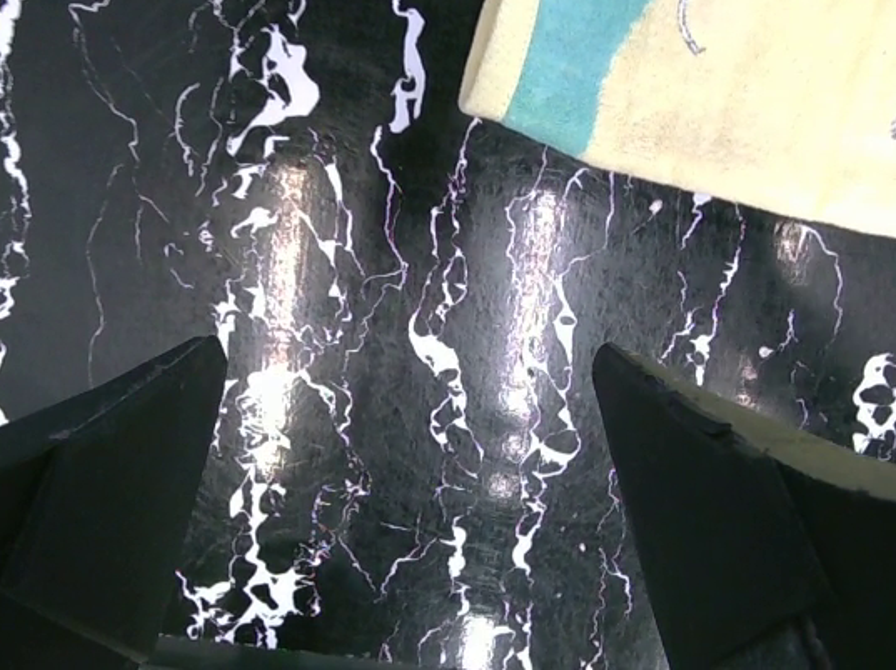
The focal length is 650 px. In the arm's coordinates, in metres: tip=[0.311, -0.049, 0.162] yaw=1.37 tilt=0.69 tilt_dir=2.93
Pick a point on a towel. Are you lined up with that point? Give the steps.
Towel: at (694, 32)
Spot straight below the gripper: (409, 258)
Error right in the image ≈ 0.118 m
Error up in the image ≈ 0.099 m
Image right, in the arm's axes = (cos(yaw), sin(yaw)) = (cos(1.37), sin(1.37)) = (0.199, 0.980)
Image up, in the arm's axes = (-sin(yaw), cos(yaw)) = (-0.980, 0.199)
Move = error right · image right + error up · image up = 0.118 · (0.199, 0.980) + 0.099 · (-0.980, 0.199) = (-0.074, 0.135) m
Target = tip + move = (0.311, -0.049) + (-0.074, 0.135) = (0.237, 0.086) m
Distance to move = √((-0.074)² + 0.135²) = 0.154 m
Lined up (within 0.02 m)? 0.154 ≥ 0.02, so no
